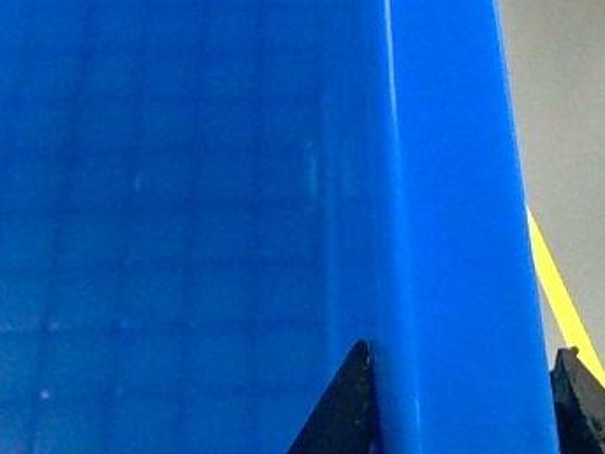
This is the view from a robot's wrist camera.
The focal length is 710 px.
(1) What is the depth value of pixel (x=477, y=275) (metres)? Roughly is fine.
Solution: 0.07 m
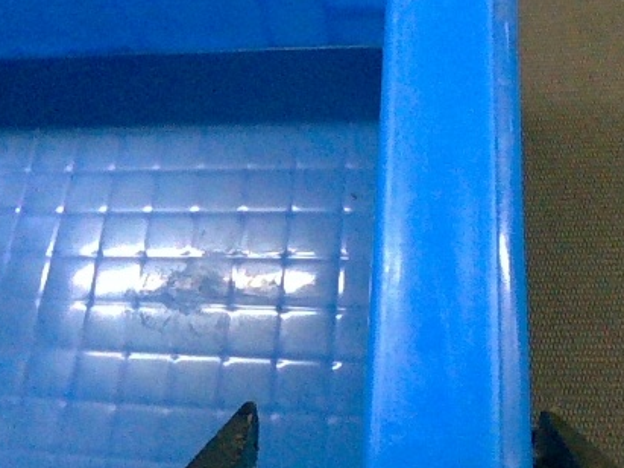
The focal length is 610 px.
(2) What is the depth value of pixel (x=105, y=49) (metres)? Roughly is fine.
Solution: 0.31 m
